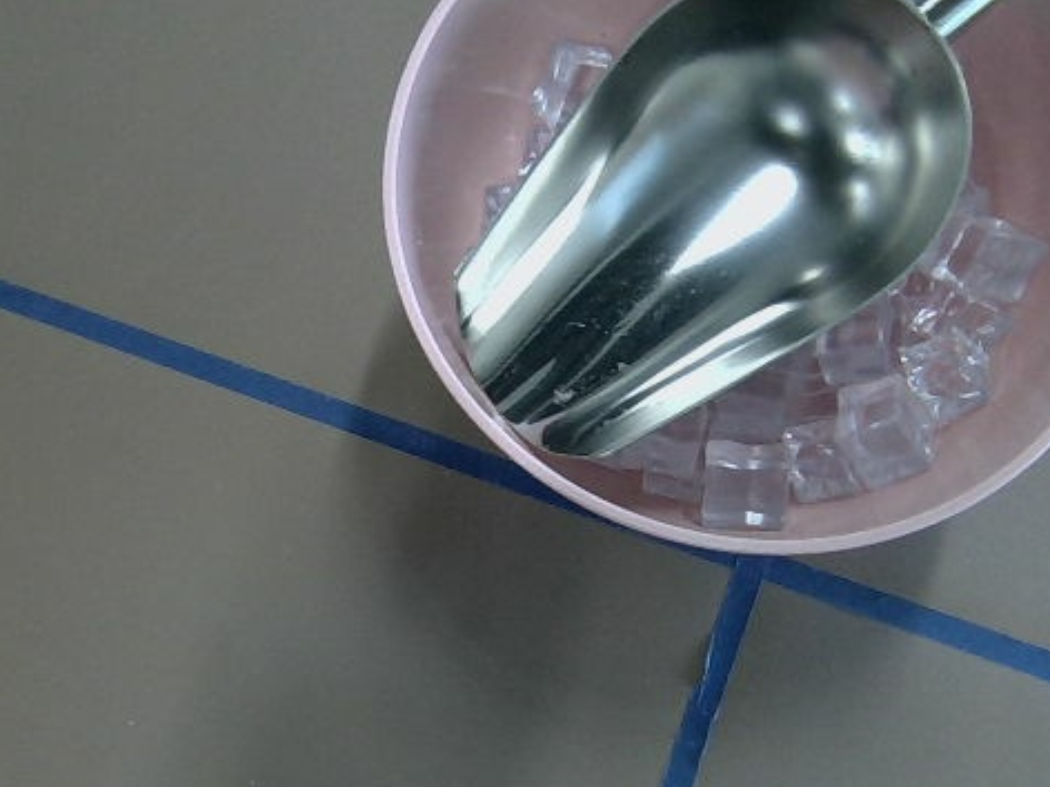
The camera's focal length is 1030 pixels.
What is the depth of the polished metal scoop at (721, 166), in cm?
28.4
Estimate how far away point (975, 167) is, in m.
0.316
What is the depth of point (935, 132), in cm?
27.3
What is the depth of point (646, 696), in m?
0.344
